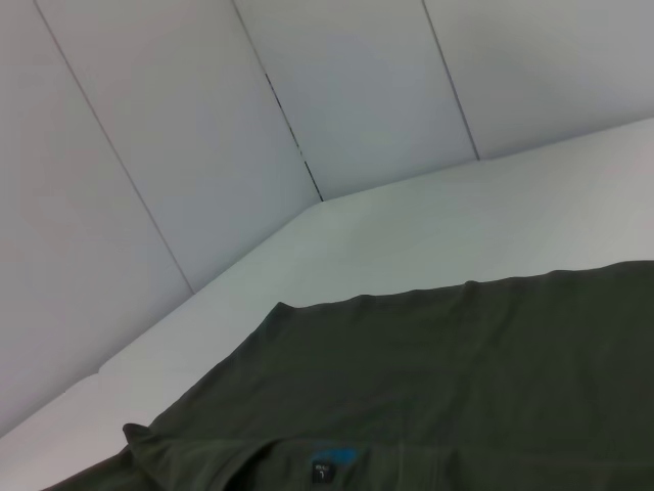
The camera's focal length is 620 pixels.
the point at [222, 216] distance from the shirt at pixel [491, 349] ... 0.759 meters
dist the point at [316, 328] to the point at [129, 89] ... 0.602 meters
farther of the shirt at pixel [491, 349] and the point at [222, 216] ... the point at [222, 216]
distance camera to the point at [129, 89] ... 1.055 meters
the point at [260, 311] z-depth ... 0.843 meters
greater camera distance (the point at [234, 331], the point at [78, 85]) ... the point at [78, 85]
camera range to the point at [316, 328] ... 0.699 meters
